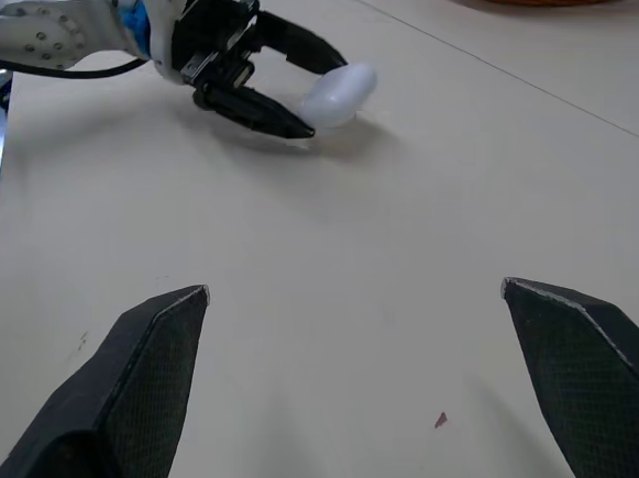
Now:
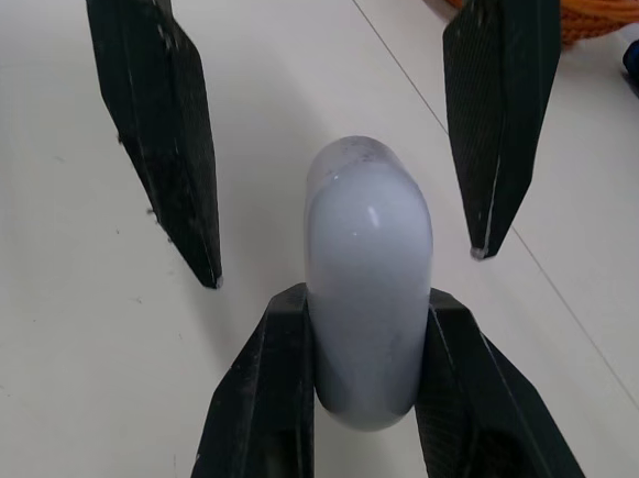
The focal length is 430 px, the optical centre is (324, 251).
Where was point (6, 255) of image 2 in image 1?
[231, 228]
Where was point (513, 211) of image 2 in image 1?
on the gripper
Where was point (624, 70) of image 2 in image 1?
out of view
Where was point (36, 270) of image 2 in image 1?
[252, 232]
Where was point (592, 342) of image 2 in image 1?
out of view
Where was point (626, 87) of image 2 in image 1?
out of view
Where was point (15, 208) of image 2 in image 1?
[229, 202]
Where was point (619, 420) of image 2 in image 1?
out of view
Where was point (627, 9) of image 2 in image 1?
out of view
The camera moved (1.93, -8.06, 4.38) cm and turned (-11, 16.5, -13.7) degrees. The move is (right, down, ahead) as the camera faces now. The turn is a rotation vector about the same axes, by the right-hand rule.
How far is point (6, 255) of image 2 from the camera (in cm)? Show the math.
Match in image 1: (231, 228)
Lens distortion: too large to triangulate
Depth ≈ 17.3 cm
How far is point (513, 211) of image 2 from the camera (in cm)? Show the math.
Match in image 1: it moves with the camera, so can't triangulate
Depth ≈ 8.4 cm
